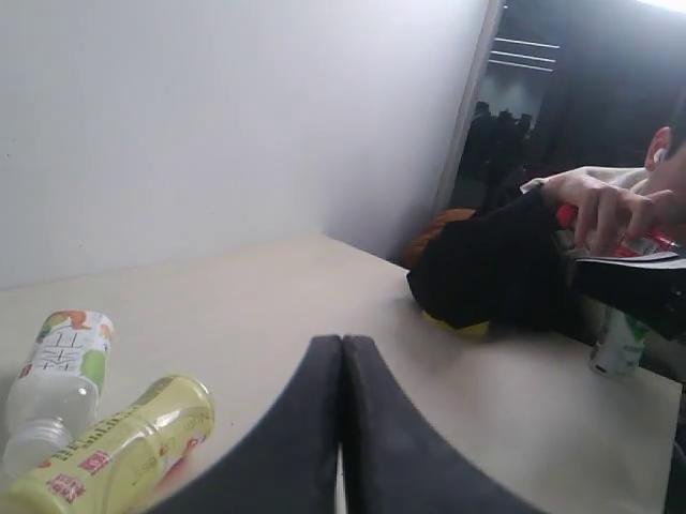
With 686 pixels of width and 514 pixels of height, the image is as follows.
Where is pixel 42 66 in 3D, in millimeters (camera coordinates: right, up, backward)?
(-325, 181, -580)

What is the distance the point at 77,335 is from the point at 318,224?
26.46 inches

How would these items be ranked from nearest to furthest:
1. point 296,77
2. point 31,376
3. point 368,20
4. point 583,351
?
point 31,376 < point 583,351 < point 296,77 < point 368,20

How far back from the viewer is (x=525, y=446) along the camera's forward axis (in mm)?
547

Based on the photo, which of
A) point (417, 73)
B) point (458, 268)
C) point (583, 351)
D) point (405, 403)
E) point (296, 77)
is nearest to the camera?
point (405, 403)

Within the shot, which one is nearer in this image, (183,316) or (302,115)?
(183,316)

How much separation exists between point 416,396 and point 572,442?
17.0 cm

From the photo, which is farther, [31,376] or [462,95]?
[462,95]

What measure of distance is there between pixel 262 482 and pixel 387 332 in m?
0.69

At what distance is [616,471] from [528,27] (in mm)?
1333

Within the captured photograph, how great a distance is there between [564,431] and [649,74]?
114.6 centimetres

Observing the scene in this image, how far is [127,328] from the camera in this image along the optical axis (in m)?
0.61

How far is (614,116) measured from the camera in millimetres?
1447

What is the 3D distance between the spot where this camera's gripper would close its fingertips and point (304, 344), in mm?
550

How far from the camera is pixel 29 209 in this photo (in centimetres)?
62.6

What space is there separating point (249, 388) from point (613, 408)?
17.86 inches

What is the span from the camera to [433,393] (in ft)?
1.99

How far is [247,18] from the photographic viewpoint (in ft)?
2.52

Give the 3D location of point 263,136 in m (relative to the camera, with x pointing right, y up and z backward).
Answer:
(-0.130, 0.162, -0.879)

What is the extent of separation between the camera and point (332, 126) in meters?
1.02

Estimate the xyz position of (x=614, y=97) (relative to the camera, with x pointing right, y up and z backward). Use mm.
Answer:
(740, 367, -1441)

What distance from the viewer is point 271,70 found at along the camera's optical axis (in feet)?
2.76

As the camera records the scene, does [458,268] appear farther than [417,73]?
No

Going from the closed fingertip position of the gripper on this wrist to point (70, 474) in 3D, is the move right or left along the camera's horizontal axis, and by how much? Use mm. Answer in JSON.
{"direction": "left", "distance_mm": 163}

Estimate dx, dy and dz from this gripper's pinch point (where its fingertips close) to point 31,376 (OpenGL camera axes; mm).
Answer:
(-235, -76, -282)

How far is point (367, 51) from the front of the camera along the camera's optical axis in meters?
1.02

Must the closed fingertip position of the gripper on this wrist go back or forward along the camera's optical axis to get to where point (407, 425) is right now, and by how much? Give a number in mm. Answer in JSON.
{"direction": "back", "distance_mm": 39}
